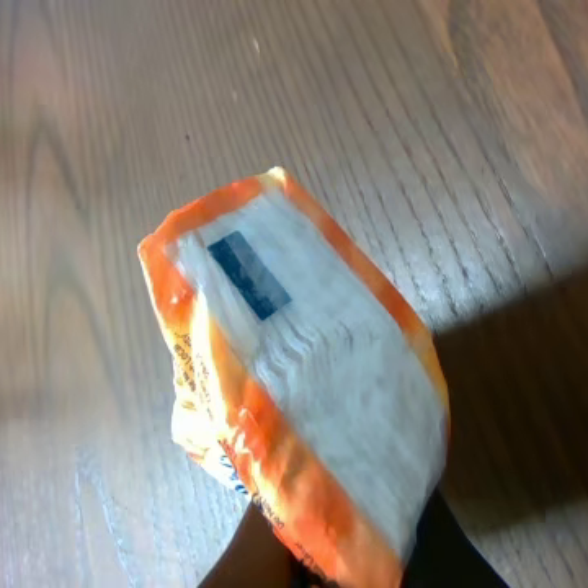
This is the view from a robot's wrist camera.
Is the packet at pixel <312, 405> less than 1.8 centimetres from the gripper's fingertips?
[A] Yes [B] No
B
